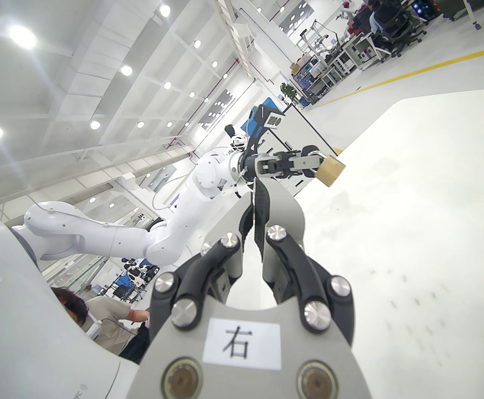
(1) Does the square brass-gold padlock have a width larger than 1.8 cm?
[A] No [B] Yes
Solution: [B] Yes
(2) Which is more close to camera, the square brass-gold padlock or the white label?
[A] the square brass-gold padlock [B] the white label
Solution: [B] the white label
